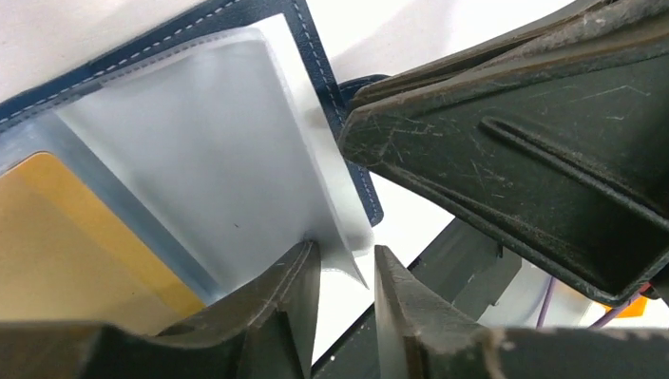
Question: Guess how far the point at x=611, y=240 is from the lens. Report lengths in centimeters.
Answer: 9.8 centimeters

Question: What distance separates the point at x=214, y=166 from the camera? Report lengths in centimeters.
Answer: 14.4 centimeters

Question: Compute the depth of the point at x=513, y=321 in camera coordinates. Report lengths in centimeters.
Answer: 43.0 centimeters

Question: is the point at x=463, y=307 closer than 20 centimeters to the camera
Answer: No

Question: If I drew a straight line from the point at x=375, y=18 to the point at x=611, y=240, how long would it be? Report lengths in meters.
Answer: 0.125 meters

